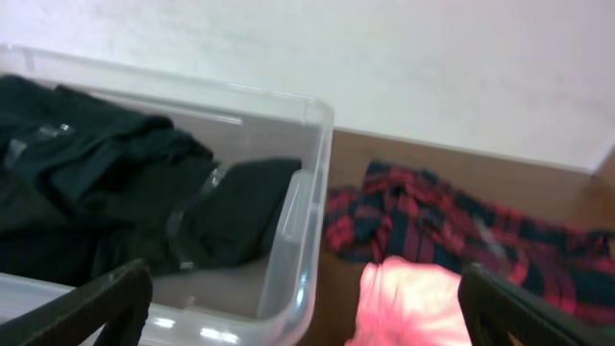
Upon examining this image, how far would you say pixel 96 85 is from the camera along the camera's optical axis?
1.144ft

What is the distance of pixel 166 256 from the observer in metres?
0.269

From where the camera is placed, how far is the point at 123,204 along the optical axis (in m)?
0.259

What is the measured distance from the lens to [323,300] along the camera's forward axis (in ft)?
0.940

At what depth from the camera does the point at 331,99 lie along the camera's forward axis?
1.932 ft

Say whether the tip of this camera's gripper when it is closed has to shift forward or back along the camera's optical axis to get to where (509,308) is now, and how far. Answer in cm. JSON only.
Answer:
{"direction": "back", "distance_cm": 2.3}

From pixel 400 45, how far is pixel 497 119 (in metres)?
0.235

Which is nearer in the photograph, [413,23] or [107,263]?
[107,263]

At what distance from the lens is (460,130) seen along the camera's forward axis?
59.6 centimetres

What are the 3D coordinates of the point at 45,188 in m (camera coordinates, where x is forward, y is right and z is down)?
(0.238, -0.200, 0.013)

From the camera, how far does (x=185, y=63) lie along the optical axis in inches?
22.71

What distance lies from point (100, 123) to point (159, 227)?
13.0 cm

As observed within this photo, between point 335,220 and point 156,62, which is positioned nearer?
point 335,220

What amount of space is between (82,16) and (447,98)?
0.673 m

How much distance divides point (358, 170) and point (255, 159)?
0.639 feet

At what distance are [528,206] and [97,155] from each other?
1.863 ft

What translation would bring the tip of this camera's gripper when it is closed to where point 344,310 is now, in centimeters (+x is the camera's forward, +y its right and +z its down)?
(18.5, 3.6, 9.0)

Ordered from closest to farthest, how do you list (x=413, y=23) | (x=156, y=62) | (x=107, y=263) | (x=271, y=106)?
(x=107, y=263) < (x=271, y=106) < (x=413, y=23) < (x=156, y=62)

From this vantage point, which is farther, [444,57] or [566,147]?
[566,147]

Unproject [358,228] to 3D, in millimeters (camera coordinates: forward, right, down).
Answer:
(322, 56, 58)

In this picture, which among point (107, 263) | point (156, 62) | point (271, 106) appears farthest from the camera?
point (156, 62)

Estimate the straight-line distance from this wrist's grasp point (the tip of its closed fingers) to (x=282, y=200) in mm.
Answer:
191

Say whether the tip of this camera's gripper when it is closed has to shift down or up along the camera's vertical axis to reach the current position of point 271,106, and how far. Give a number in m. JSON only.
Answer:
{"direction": "up", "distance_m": 0.106}

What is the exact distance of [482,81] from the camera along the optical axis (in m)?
0.548

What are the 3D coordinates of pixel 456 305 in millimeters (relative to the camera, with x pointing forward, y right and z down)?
(249, 123, 108)

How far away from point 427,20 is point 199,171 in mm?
440

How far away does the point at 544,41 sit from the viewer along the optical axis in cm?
51.0
